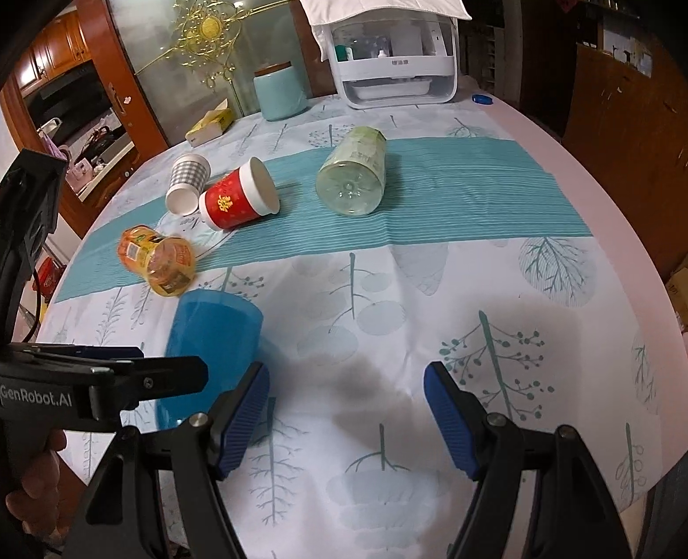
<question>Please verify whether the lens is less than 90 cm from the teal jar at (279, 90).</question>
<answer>yes</answer>
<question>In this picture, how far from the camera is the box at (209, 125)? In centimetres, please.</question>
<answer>about 54.3 cm</answer>
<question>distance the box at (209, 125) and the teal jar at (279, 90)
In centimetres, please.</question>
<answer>about 21.2 cm</answer>
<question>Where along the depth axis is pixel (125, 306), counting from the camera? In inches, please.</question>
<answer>about 10.4 in</answer>
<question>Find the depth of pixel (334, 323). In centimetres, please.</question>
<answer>about 20.2 cm</answer>
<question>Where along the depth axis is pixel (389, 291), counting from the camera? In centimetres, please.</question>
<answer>about 21.0 cm</answer>
